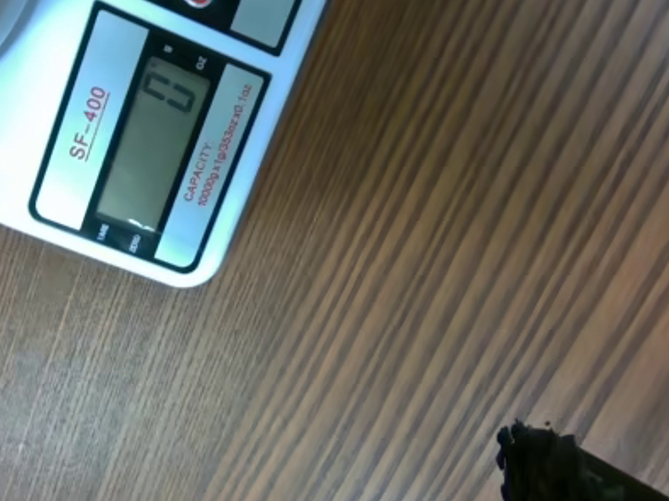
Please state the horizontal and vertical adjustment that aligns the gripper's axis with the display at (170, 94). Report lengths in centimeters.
It's 2.6 centimeters to the left and 4.3 centimeters up in the gripper's frame.
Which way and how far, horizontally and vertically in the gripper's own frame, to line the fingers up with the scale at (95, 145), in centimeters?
To line the gripper up with the scale at (95, 145) in its own frame, it should move 4.9 centimeters to the left and 2.9 centimeters up.
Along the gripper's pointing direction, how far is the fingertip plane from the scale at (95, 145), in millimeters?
Roughly 94 millimeters.
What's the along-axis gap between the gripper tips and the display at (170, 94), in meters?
It's 0.099 meters.
